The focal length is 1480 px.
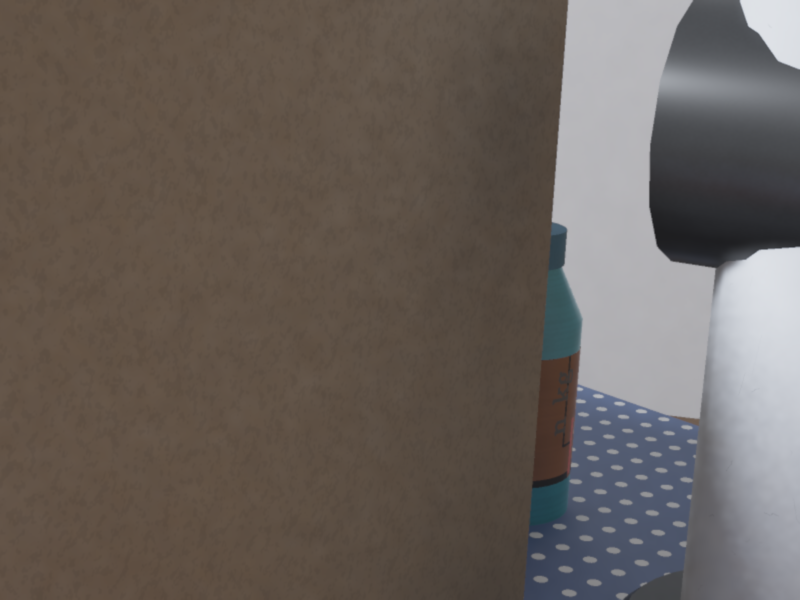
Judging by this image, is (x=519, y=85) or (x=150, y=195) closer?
(x=150, y=195)

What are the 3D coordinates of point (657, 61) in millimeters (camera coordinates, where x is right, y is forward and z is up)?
(519, 2984, 481)

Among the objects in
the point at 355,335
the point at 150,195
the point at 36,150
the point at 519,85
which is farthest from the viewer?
the point at 519,85

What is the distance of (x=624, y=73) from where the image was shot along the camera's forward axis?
3005 millimetres

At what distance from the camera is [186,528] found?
12.32 inches

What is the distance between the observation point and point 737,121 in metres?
0.344

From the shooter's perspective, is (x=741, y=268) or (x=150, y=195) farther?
(x=741, y=268)

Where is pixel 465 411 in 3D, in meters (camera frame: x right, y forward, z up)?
(0.018, 0.416, -0.031)

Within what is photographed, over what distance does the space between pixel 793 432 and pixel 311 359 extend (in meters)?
0.119

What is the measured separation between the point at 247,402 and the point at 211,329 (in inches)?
0.92

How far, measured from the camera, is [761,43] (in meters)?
0.347

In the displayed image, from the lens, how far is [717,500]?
380 mm

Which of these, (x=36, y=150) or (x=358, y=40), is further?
(x=358, y=40)

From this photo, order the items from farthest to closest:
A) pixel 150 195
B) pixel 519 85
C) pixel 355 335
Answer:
pixel 519 85 → pixel 355 335 → pixel 150 195

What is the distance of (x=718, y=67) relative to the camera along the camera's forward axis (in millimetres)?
348

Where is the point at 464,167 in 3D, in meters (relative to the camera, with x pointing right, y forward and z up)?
(0.017, 0.390, 0.035)

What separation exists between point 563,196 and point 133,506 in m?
2.837

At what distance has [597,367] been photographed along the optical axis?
124.79 inches

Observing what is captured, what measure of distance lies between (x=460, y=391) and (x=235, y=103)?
0.449 ft

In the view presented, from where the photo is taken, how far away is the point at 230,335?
314 millimetres

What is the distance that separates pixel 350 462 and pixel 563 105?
2.739 m

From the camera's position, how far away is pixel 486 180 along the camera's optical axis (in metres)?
0.402

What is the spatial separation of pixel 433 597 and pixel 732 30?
17.7cm
